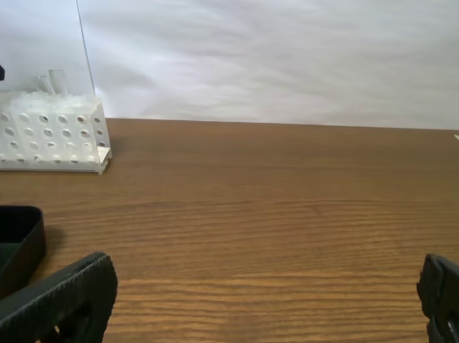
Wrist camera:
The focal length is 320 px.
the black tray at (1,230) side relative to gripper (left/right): left
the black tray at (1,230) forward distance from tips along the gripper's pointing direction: 7 in
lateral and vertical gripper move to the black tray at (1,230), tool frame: left by 10 in, then down by 5 in
